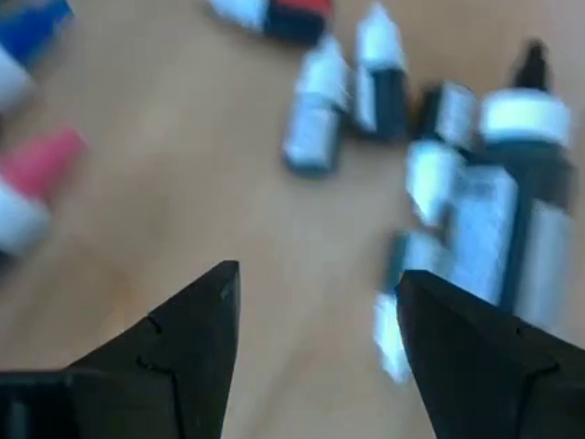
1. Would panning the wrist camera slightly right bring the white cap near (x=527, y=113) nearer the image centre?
yes
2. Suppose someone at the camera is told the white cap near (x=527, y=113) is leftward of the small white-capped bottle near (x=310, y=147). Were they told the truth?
no
